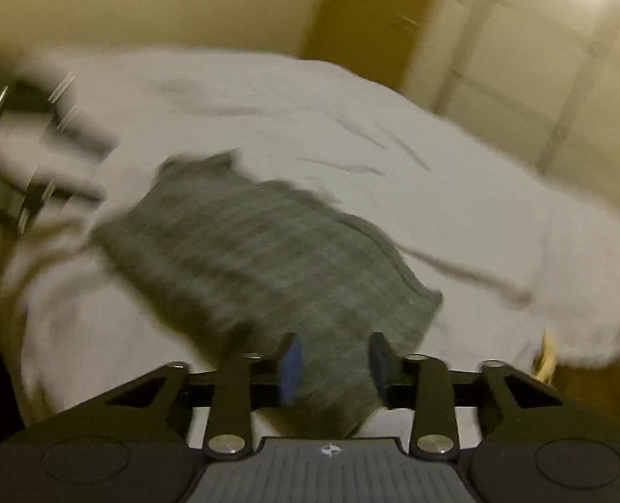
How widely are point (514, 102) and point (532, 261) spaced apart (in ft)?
5.530

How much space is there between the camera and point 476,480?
4.1 centimetres

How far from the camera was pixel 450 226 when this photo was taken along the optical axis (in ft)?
1.522

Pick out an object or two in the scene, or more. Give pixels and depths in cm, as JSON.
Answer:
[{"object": "yellow wall", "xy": [217, 2], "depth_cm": 161.7}, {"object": "bedsheet", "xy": [429, 168], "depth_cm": 62.8}]

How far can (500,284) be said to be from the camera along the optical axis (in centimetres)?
38.2

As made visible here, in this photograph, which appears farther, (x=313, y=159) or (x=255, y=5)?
(x=255, y=5)

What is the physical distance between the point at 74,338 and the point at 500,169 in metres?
0.986

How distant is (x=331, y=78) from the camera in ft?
3.333

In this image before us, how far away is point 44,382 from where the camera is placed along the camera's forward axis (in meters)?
0.150

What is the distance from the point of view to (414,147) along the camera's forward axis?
694mm

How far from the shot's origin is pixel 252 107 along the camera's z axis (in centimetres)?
61.5

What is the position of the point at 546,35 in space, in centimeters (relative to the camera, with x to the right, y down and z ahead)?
(132.1, -125.7, 133.3)

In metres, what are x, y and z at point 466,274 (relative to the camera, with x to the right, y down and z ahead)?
(0.185, 0.027, 0.378)

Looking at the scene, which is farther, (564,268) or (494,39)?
(494,39)

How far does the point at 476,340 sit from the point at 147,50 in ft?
3.525

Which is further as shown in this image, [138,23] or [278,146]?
[138,23]

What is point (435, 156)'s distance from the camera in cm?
70.2

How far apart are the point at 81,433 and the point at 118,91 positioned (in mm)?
667
